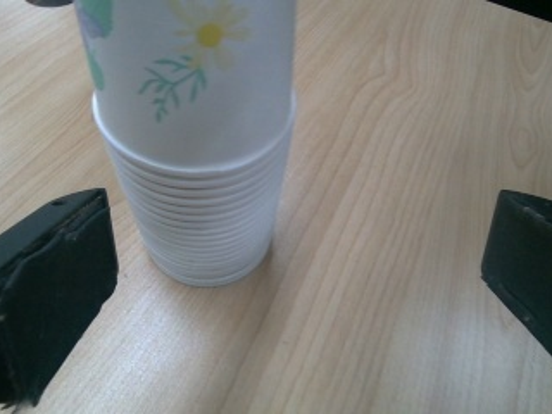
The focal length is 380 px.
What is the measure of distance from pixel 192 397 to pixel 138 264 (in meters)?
0.073

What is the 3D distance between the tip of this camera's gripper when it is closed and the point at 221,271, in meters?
0.088

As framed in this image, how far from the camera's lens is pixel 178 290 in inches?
7.73

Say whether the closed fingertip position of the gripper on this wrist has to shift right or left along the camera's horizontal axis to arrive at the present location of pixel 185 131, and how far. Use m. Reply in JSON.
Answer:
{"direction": "left", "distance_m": 0.036}

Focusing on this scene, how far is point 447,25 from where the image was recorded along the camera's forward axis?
37.0 cm

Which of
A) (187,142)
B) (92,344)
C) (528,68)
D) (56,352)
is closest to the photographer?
(56,352)

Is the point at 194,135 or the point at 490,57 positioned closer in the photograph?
the point at 194,135

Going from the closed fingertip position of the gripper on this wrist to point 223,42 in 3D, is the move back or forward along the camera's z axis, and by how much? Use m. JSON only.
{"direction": "back", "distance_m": 0.021}

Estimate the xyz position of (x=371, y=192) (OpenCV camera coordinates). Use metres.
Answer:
(0.063, -0.010, 0.245)

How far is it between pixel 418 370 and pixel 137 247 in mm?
161

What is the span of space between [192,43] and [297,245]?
14.7 cm

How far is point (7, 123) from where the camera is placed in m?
0.243

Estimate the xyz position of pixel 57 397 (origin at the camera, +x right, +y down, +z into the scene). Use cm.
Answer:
(-9.7, 8.4, 16.5)

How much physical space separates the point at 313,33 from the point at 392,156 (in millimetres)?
146

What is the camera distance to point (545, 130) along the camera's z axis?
11.81 inches

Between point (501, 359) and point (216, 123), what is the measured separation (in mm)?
192

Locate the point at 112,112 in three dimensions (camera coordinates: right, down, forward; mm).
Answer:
(-48, -28, 111)

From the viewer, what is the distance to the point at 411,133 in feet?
0.917

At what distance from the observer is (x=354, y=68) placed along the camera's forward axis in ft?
1.030

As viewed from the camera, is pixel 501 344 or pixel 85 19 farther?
pixel 501 344

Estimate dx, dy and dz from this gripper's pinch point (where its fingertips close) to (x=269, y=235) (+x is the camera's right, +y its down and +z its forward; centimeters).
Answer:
(-1.3, 1.3, 8.9)

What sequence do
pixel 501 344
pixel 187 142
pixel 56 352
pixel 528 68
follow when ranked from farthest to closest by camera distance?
pixel 528 68
pixel 501 344
pixel 187 142
pixel 56 352

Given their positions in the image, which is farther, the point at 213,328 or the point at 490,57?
the point at 490,57

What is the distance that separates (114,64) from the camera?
0.096m

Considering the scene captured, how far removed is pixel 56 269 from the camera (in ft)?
0.217

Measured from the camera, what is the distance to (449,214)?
0.796 ft

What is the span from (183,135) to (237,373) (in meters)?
0.122
